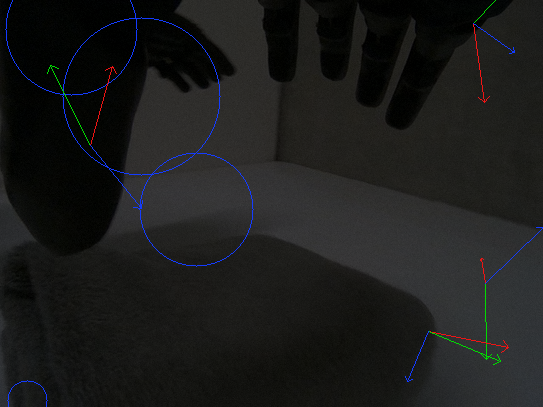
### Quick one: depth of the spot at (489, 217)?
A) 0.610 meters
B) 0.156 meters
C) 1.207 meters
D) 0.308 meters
A)

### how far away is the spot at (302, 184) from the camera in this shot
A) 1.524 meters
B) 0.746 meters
B)

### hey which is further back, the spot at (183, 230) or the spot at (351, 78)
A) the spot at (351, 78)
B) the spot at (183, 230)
A)

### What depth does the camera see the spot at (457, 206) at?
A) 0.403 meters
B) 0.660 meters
B)

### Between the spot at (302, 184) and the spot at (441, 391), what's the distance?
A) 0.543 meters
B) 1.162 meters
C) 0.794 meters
A)

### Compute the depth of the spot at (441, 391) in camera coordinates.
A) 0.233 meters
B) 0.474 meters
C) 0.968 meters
A)

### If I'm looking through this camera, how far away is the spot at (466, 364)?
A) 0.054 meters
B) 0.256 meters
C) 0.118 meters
B)

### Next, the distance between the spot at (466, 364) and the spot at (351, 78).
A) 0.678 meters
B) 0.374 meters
A)

